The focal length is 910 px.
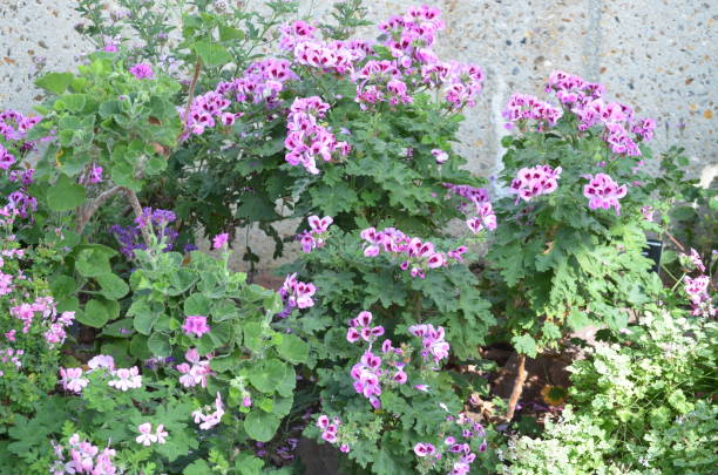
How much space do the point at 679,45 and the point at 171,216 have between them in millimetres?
2778

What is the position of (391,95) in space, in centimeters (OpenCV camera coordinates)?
(11, -49, 311)

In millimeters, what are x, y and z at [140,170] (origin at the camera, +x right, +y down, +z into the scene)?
(-631, -193, 2621)

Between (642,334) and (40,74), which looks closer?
(642,334)

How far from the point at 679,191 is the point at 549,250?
1.37 m

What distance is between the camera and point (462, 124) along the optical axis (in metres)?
4.49

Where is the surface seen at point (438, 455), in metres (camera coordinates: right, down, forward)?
(0.23, 0.62, 2.59)

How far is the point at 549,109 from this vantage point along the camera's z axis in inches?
129

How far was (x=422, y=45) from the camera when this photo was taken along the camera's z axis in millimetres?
3250

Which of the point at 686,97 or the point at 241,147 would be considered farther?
the point at 686,97

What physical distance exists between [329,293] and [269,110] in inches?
29.6

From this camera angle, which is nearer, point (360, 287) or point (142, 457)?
point (142, 457)

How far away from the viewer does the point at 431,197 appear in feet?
10.2

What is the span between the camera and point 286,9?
11.2ft

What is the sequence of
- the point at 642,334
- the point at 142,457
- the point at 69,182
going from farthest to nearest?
the point at 642,334
the point at 69,182
the point at 142,457

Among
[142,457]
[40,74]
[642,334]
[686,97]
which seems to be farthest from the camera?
[686,97]

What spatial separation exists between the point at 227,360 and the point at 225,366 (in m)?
0.02

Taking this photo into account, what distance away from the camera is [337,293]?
273 centimetres

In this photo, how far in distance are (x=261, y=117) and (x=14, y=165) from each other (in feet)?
2.78

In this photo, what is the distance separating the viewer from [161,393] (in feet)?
7.91

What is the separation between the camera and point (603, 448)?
2.90 metres

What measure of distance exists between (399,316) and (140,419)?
1.00 meters

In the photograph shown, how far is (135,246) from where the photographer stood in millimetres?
3324
